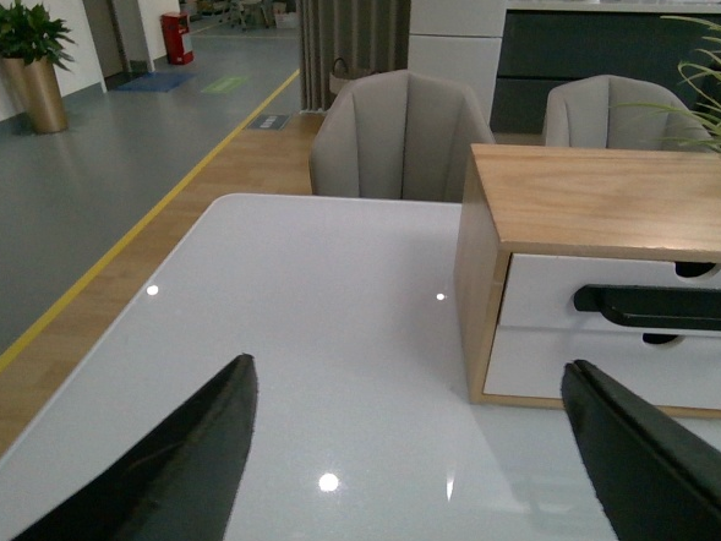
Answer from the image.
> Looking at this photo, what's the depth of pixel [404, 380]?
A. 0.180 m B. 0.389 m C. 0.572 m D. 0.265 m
C
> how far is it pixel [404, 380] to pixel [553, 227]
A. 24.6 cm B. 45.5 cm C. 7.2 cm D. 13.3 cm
A
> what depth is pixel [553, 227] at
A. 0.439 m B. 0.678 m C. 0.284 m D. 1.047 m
A
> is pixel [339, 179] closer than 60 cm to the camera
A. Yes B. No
B
